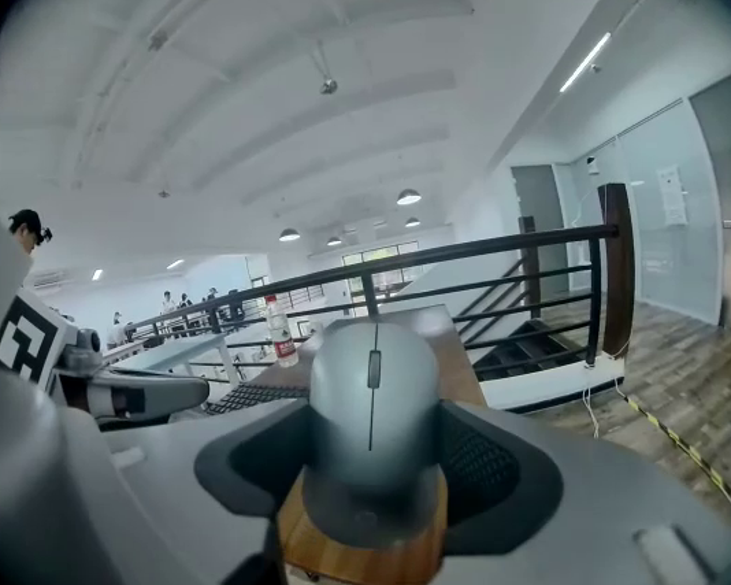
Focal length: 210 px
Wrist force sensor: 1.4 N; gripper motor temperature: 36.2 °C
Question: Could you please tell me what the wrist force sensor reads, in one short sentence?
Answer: The wrist force sensor reads 1.4 N.

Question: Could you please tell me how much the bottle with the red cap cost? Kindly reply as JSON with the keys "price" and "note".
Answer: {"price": null, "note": "I'm sorry, but the price can't be told from the photo."}

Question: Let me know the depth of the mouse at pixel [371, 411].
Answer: 0.08 m

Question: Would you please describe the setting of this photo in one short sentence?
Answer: It is a bright indoor space with white walls, a high ceiling and a dark railing beside a staircase.

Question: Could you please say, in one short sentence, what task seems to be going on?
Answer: A gripper seems to be picking up or holding a computer mouse.

